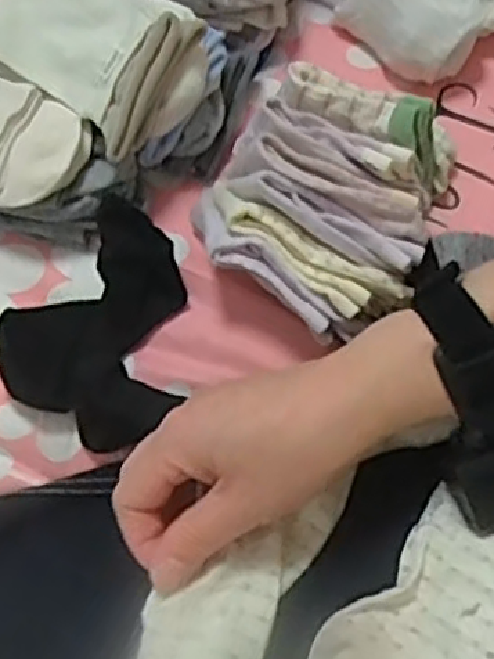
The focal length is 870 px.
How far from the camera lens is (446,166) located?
0.529m

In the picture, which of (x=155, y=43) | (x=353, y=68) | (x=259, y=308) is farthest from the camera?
(x=353, y=68)

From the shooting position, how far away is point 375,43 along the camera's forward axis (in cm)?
55.9

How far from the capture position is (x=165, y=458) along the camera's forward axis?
1.195 feet

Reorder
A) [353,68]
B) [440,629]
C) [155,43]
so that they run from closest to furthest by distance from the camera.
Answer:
[440,629] < [155,43] < [353,68]

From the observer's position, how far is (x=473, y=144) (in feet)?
1.834

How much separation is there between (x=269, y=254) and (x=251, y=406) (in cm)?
14.8

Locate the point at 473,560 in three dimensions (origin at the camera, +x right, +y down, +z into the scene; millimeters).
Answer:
(91, 91, 360)

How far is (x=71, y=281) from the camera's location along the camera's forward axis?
1.747ft

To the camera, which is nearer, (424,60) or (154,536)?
(154,536)

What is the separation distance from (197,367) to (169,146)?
13.7 centimetres

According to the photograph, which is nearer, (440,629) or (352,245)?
(440,629)

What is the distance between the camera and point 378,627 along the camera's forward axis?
370 mm

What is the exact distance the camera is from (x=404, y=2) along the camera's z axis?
53.5 cm

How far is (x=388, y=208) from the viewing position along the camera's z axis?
47.0 centimetres

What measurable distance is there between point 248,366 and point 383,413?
0.602ft

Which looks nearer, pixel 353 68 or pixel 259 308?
pixel 259 308

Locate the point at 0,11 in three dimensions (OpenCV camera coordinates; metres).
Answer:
(-0.153, -0.197, 0.524)

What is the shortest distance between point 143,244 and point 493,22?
0.895ft

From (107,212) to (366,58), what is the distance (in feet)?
0.703

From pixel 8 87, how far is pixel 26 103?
1.7 centimetres

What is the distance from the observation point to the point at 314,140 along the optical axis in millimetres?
496

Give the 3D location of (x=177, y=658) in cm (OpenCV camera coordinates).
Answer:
(-2.7, 13.0, 36.5)
